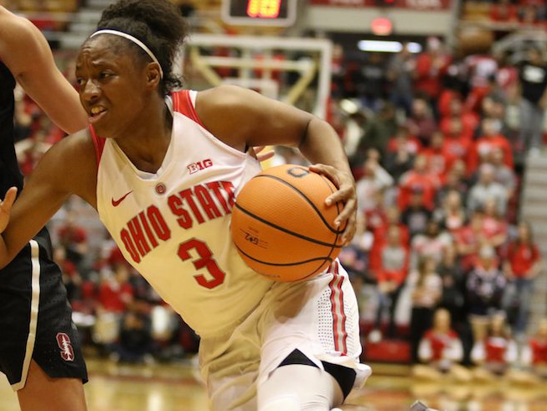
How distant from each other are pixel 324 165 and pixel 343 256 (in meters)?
8.55

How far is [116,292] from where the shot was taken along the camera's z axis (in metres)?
12.1

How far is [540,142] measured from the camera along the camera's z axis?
14703 mm

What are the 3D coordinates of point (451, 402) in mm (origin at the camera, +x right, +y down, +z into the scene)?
(1762, 1940, 9601)

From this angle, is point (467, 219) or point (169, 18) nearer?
point (169, 18)

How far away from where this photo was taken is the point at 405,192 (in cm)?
1315

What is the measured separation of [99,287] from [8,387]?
9.53 feet

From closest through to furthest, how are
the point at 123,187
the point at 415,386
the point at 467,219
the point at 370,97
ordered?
the point at 123,187, the point at 415,386, the point at 467,219, the point at 370,97

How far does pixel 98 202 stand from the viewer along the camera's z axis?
3.60 meters

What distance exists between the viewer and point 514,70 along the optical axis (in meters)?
15.7

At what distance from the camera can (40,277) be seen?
12.0 ft

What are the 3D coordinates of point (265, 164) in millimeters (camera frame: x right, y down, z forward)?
(-37, -178, 4258)

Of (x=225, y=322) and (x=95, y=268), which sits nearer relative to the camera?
(x=225, y=322)

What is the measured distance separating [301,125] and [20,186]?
1.12m

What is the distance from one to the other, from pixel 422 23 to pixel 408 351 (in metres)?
8.29

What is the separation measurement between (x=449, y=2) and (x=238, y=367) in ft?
52.6

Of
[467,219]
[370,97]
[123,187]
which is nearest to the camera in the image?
[123,187]

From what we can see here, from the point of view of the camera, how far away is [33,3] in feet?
61.1

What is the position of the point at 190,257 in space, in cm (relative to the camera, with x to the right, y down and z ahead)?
(-30, 19, 354)

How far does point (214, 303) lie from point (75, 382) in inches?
23.5

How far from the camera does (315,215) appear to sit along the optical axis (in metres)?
3.35

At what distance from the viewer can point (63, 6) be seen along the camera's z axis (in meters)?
18.8

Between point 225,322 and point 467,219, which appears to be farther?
point 467,219
